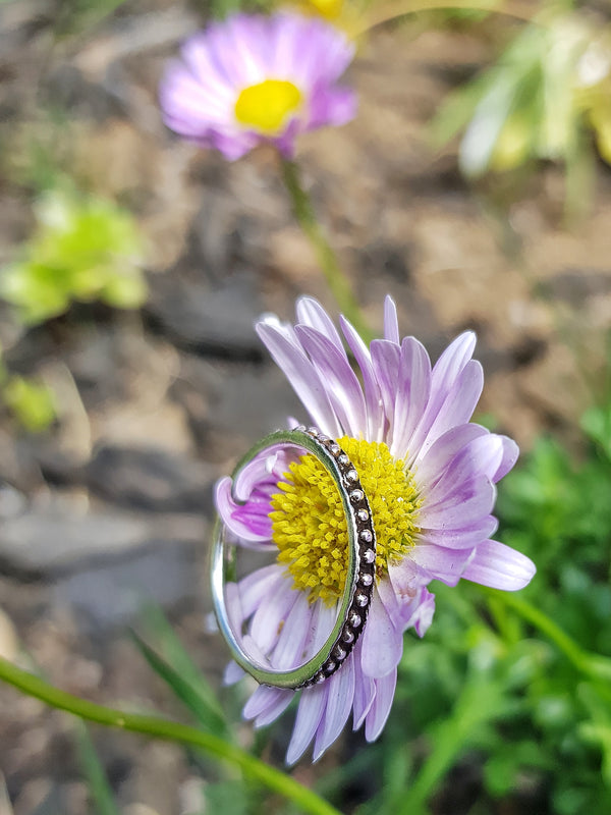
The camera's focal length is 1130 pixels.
Q1. Looking at the picture, what's the actual width of the green stem seen at (322,250)?
A1. 0.2 cm

Q2. Actual length of the silver ring, please.
A2. 1.9 cm

Q3. The silver ring seen at (353,576) and the green stem seen at (322,250): distance?
A3. 6.4 cm

